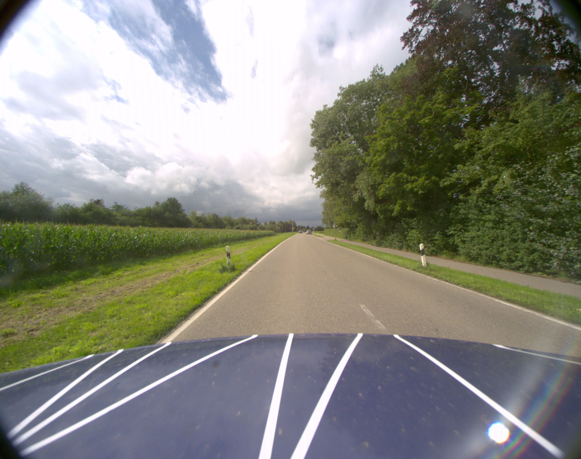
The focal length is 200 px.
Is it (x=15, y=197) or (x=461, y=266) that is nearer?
(x=461, y=266)

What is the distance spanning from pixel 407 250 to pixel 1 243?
74.5 feet

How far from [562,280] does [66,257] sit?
18.9 m

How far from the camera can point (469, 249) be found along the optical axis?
11.4 meters

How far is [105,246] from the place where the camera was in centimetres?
973

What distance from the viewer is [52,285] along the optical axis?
6.37m

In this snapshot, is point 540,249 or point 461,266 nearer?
point 540,249

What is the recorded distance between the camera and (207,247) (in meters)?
19.8

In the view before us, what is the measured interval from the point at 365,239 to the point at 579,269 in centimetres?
2439

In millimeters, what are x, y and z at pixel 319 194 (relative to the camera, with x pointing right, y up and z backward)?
(9847, 12911, -71415)

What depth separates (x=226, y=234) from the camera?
25.6 metres

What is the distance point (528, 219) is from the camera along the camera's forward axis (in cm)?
839

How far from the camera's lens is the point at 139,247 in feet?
38.3

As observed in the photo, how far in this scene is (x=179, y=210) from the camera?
250 feet

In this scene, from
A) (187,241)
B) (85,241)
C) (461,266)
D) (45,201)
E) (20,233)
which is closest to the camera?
(20,233)

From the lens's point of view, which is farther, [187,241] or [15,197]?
[15,197]

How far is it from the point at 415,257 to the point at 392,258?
3.54m

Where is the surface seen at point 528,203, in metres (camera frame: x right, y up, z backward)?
(8.47, 1.00, -7.30)

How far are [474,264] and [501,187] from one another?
4.80 m

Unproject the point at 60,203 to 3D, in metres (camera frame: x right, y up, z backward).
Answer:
(-61.11, 7.50, -53.98)

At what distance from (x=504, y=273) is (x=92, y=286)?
53.4 feet

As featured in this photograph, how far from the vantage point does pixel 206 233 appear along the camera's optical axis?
23503 millimetres

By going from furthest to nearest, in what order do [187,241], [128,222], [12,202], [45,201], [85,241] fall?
1. [128,222]
2. [45,201]
3. [12,202]
4. [187,241]
5. [85,241]
